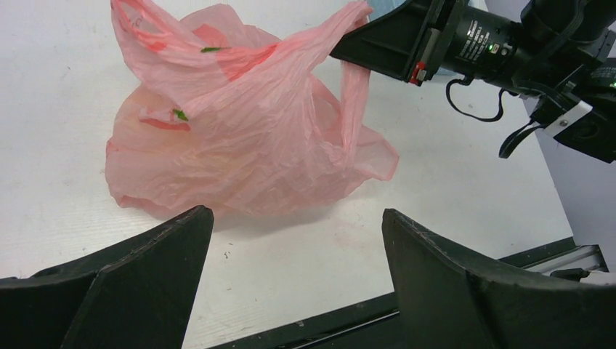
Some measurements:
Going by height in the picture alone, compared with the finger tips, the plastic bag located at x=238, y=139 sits higher.
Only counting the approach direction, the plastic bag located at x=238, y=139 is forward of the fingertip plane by 5.5 in.
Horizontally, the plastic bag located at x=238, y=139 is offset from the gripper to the left.
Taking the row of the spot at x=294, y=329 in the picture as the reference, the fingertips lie above it.
